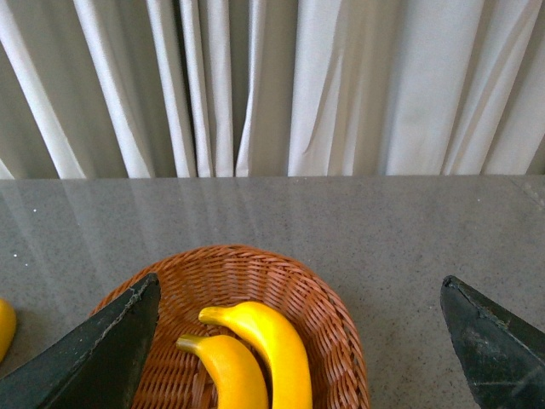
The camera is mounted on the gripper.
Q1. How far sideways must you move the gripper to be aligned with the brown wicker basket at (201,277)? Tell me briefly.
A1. Maybe 8.6 centimetres to the left.

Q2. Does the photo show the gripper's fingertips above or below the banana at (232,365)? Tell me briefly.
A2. In the photo, the gripper's fingertips are above the banana at (232,365).

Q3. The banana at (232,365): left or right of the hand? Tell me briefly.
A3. The banana at (232,365)? left.

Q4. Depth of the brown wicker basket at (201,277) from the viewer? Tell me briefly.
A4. Depth: 36.9 centimetres.

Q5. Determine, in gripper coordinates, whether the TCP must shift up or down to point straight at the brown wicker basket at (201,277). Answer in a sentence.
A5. It's down.

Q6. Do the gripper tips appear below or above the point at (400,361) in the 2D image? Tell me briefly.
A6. In the 2D image, the gripper tips are above the point at (400,361).

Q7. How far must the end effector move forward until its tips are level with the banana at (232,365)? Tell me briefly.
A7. Close to 9.8 centimetres.

